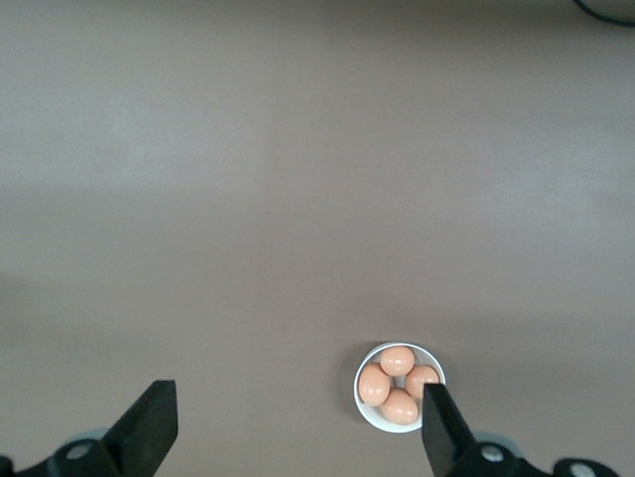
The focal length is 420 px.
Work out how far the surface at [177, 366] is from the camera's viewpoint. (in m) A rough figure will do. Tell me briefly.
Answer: In camera coordinates, the surface at [177, 366] has a depth of 0.58 m.
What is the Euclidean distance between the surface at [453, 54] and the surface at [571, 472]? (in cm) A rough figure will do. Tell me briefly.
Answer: As the crow flies, the surface at [453, 54] to the surface at [571, 472] is 56 cm.
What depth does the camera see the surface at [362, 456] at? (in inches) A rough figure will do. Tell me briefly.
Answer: Seen from the camera, the surface at [362, 456] lies at a depth of 23 in.
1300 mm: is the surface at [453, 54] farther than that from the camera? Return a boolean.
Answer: False
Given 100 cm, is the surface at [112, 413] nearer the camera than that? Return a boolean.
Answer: True
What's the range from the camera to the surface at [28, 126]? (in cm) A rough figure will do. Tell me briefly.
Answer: In this image, the depth of the surface at [28, 126] is roughly 56 cm.
